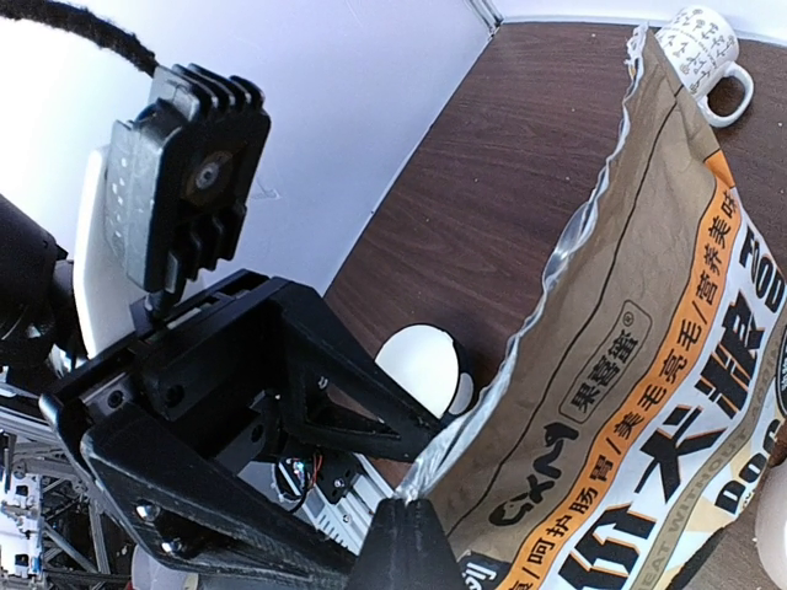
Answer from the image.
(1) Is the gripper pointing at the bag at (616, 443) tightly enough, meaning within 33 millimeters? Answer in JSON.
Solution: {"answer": false}
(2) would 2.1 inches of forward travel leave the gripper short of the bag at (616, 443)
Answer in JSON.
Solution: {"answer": false}
